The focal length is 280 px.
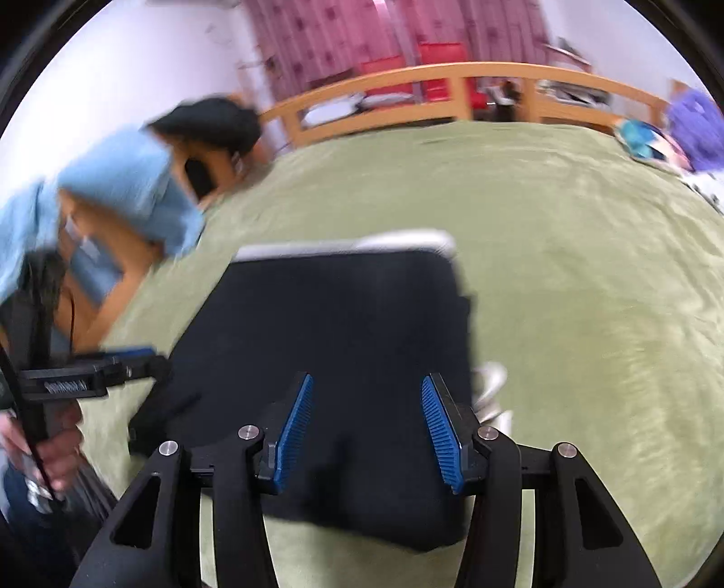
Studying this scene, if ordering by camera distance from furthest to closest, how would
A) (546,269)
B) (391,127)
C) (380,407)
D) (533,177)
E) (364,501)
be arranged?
(391,127) → (533,177) → (546,269) → (380,407) → (364,501)

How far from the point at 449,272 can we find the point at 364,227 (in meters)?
0.24

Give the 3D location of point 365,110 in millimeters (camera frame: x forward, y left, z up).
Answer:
(1498, 16, 1290)

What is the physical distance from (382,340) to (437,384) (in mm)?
96

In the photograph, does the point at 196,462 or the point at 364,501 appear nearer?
the point at 196,462

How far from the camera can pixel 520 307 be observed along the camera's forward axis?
245mm

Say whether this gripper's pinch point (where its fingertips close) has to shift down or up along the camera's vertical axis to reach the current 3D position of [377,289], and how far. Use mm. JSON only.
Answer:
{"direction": "up", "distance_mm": 51}

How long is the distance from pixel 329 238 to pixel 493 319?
0.28 meters

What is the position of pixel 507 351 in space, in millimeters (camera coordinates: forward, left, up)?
(218, -120, -37)

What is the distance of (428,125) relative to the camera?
0.84 m

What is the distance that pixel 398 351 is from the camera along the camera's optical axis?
0.622ft

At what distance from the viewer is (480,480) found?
6.1cm

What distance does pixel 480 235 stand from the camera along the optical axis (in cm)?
33.9

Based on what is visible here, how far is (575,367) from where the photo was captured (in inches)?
7.29

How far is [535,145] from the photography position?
555 mm

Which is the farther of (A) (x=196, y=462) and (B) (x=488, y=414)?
(B) (x=488, y=414)

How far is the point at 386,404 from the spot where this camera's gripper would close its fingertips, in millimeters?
49

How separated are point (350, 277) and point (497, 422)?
17.0cm

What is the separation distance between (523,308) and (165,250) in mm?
840

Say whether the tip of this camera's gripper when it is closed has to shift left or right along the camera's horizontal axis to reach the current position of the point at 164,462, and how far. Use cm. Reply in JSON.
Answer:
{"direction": "left", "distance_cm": 5.8}

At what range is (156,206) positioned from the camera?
550 millimetres

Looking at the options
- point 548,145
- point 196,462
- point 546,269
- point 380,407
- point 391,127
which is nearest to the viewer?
point 196,462

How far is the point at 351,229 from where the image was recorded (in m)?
0.43

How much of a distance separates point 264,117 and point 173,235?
2.135 feet

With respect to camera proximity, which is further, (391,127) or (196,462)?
(391,127)

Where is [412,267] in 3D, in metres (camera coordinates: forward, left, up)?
(0.227, -0.037, 0.033)

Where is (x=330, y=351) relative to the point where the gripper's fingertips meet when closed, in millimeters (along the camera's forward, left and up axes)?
(83, 30, 3)
